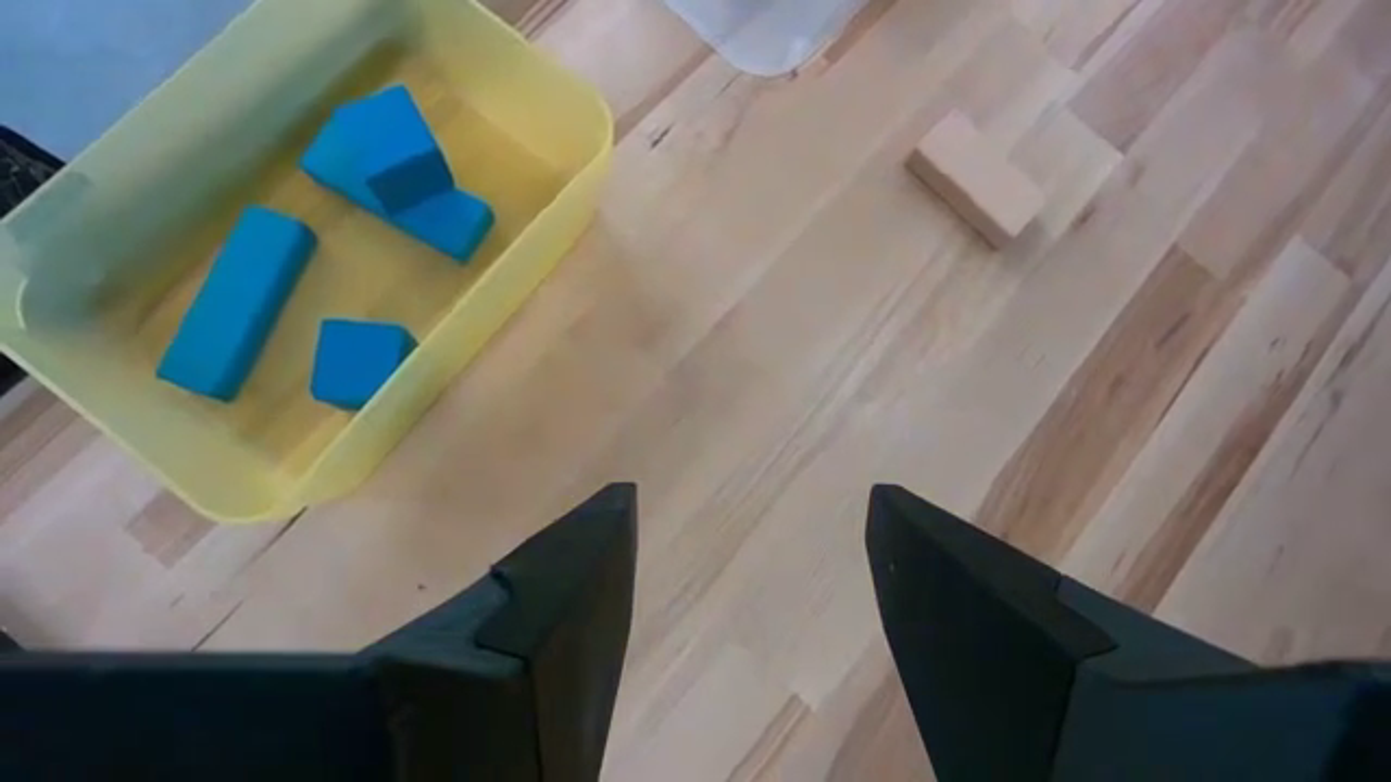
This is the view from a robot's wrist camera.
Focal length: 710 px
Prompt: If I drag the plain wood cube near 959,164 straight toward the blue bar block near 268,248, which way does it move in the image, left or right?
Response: Left.

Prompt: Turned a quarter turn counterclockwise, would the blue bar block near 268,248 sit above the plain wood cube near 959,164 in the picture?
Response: No.

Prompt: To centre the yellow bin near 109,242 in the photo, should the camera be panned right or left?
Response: Left.

